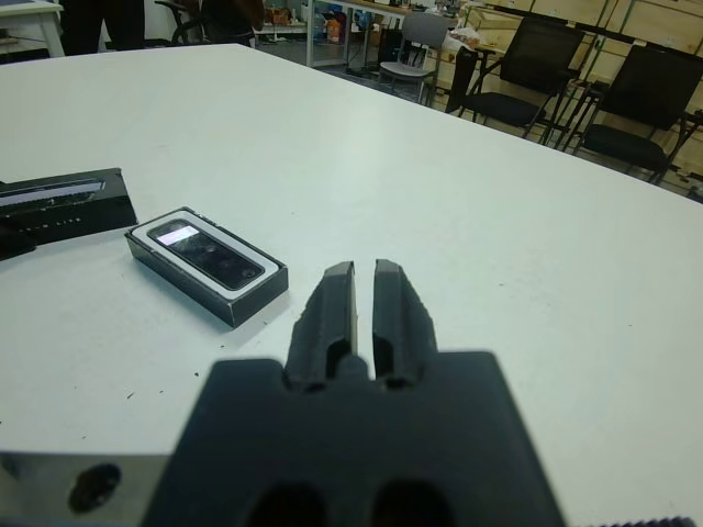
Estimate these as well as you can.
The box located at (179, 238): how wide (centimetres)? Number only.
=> 5.3
